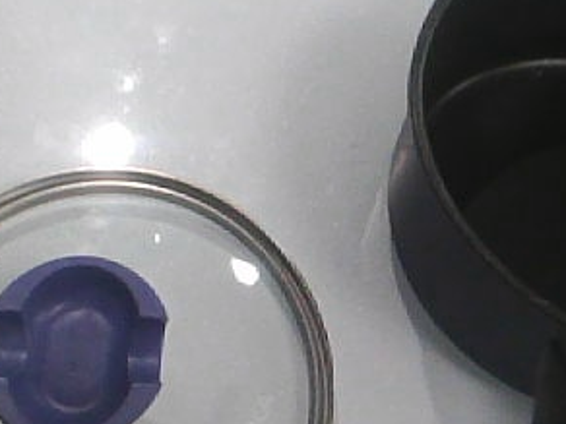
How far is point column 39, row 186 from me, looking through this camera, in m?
Roughly 0.375 m

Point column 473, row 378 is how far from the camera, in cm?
Roughly 36.3 cm

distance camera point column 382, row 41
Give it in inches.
Roughly 16.7 in

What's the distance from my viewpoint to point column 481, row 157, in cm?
Roughly 39.9 cm

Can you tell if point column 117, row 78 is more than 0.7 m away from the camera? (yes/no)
No

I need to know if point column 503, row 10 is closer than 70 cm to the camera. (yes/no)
Yes

